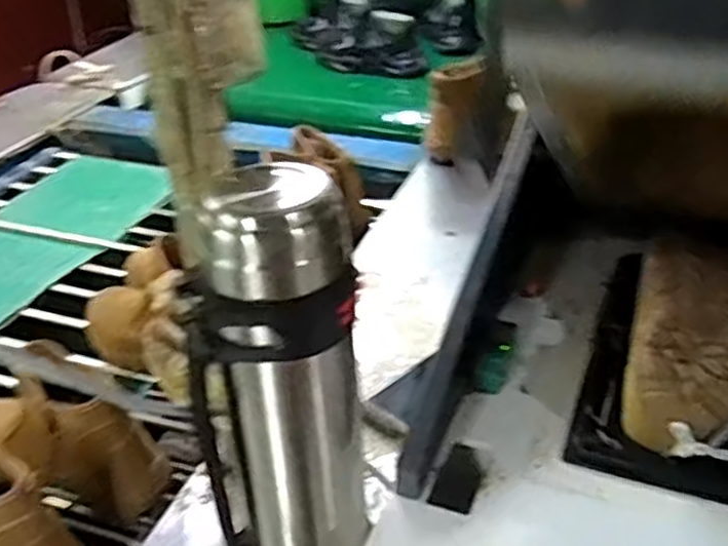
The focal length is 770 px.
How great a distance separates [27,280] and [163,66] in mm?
872

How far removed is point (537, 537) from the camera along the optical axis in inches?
23.01

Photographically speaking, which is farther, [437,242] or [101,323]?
[437,242]

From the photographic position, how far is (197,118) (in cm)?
62.4

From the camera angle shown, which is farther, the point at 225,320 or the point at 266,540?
the point at 266,540

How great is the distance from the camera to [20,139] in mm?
1815

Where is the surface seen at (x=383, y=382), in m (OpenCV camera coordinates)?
(0.026, 0.142, 0.998)

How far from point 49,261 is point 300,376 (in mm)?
968

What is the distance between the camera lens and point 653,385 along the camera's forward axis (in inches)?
24.54

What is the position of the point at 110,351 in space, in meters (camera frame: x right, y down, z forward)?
(-0.357, 0.111, 1.105)

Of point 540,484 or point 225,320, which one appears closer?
point 225,320

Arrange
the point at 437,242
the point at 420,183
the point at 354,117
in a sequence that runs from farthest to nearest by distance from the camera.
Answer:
the point at 354,117 → the point at 420,183 → the point at 437,242

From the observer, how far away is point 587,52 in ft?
1.572

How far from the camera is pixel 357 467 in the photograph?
0.677 m

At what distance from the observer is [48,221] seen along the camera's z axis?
1.595 meters

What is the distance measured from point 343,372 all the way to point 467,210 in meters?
0.807

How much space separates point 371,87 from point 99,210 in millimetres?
851

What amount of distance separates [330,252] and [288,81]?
177.7 cm

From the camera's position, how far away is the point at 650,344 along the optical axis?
2.087 feet

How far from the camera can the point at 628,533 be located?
58.2 cm

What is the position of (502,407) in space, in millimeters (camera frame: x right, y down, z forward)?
(130, 126, 715)

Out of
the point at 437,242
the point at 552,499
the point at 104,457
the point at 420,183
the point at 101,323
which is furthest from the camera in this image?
the point at 420,183

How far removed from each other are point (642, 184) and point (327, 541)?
0.498m
